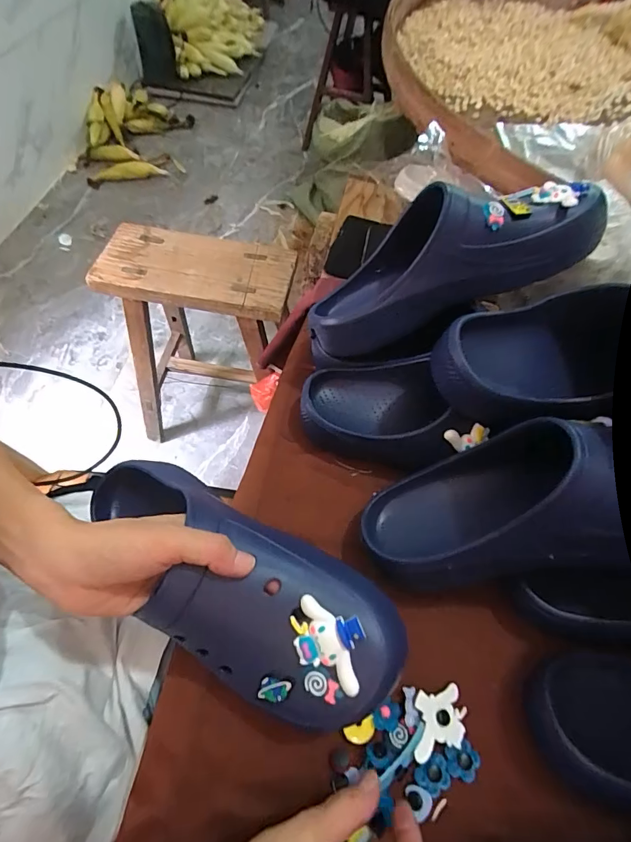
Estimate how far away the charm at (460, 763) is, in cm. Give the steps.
Edge pixels: (464, 738), (464, 783)
Physical size ≈ 3.3 cm
Apparent size = 783 - 738 = 45 px
Focal length ≈ 410 px
Distance = focal length * physical size / apparent size = 410 * 3.3 / 45 = 30.1 cm
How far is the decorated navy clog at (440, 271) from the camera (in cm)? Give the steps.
Edge pixels: (308, 321), (603, 193)
Physical size ≈ 29.7 cm
Apparent size = sqrt((603 - 308)^2 + (321 - 193)^2) = 322 px
Distance = focal length * physical size / apparent size = 410 * 29.7 / 322 = 37.8 cm
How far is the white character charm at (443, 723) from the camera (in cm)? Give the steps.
Edge pixels: (422, 690), (422, 764)
Physical size ≈ 5.6 cm
Apparent size = 764 - 690 = 74 px
Distance = focal length * physical size / apparent size = 410 * 5.6 / 74 = 31.0 cm
